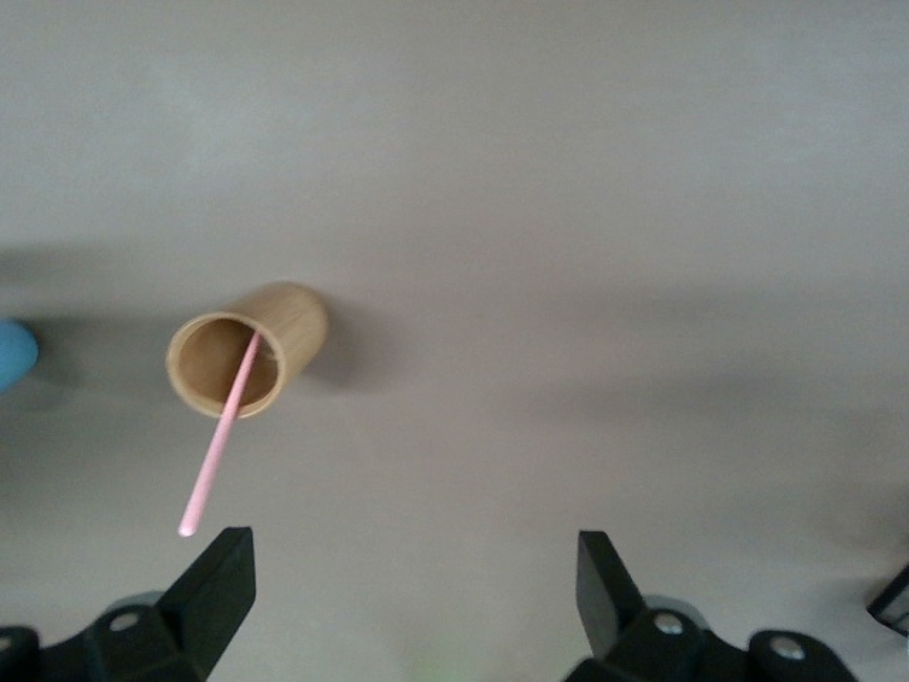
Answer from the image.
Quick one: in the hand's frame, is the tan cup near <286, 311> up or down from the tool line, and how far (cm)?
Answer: 5.3 cm up
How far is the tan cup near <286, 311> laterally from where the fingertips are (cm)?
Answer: 12.1 cm left
